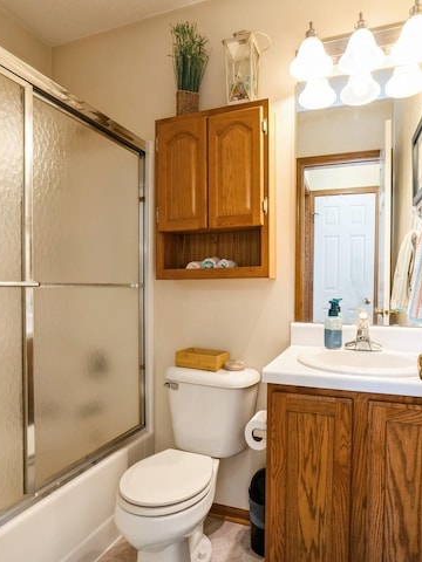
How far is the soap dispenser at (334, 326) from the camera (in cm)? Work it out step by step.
Endpoints: (333, 298), (333, 349)
Physical span ≈ 22.2 cm
Apparent span = 349 - 298 = 51 px
Focal length ≈ 330 px
Depth = focal length × physical span / apparent span = 330 × 22.2 / 51 = 143.6 cm
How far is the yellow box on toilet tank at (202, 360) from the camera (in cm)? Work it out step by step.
Endpoints: (175, 353), (229, 359)
Physical span ≈ 26.2 cm
Apparent span = √((229 - 175)² + (359 - 353)²) = 54 px
Depth = focal length × physical span / apparent span = 330 × 26.2 / 54 = 160.1 cm
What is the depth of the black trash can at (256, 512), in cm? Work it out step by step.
Endpoints: (258, 469), (256, 555)
Physical span ≈ 37.0 cm
Apparent span = √((258 - 256)² + (555 - 469)²) = 86 px
Depth = focal length × physical span / apparent span = 330 × 37.0 / 86 = 142.0 cm
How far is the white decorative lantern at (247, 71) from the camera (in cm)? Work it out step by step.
Endpoints: (245, 30), (251, 100)
Physical span ≈ 33.8 cm
Apparent span = √((251 - 245)² + (100 - 30)²) = 70 px
Depth = focal length × physical span / apparent span = 330 × 33.8 / 70 = 159.3 cm
